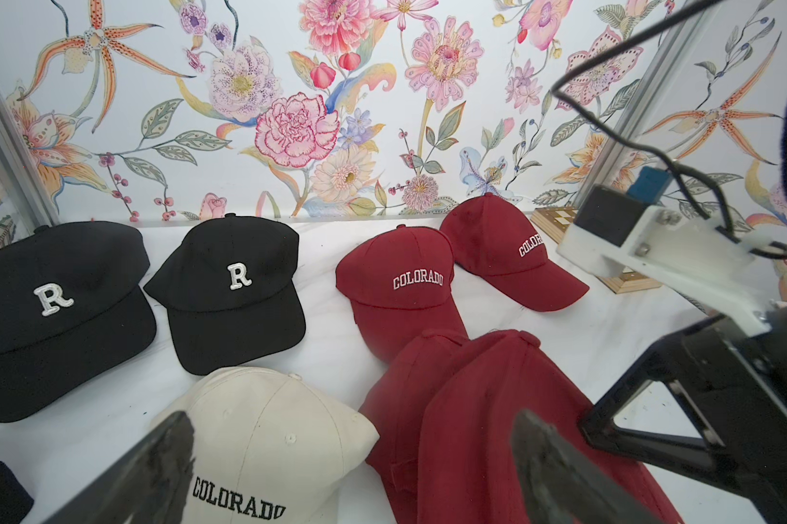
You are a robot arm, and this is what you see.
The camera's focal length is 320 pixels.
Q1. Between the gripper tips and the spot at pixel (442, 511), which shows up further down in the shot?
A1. The spot at pixel (442, 511).

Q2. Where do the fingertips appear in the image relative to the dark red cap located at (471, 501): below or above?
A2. Above.

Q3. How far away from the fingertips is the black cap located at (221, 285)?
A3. 37.0 cm.

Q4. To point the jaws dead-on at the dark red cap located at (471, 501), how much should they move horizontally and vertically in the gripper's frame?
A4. Right: 7.2 cm and down: 13.2 cm.

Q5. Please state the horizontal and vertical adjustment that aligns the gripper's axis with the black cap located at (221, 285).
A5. Left: 17.2 cm and down: 14.5 cm.

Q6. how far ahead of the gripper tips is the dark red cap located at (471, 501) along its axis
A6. 4.8 cm.

